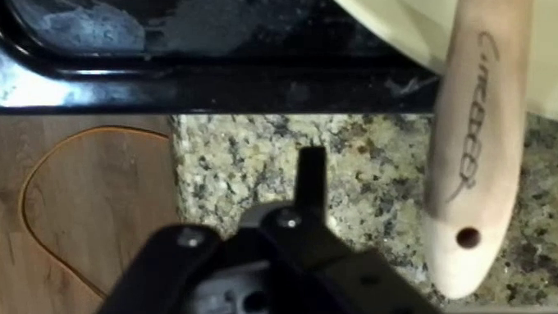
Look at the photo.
**Question:** Is pixel <477, 182> located more distant from the camera compared to pixel <152, 204>?
**Answer:** no

**Question:** Give me the depth of pixel <251, 97>. Answer in a sentence.
**Answer:** Seen from the camera, pixel <251, 97> lies at a depth of 22.6 cm.

**Question:** Please verify whether the lens is less than 200 cm from pixel <99, 131>.
**Answer:** yes

**Question:** How far back from the lens is pixel <234, 208>? Answer in a sentence.
**Answer:** In this image, the depth of pixel <234, 208> is roughly 31.8 cm.

**Question:** How far off is pixel <251, 97> from pixel <455, 228>? Answer in a sentence.
**Answer:** A string stretched from pixel <455, 228> to pixel <251, 97> would measure 10.5 cm.

**Question:** Between pixel <455, 228> and pixel <142, 9>, which is further from where the shot was taken? Answer in a sentence.
**Answer:** Depth comparison of pixel <142, 9> and pixel <455, 228>: the farther is pixel <142, 9>.

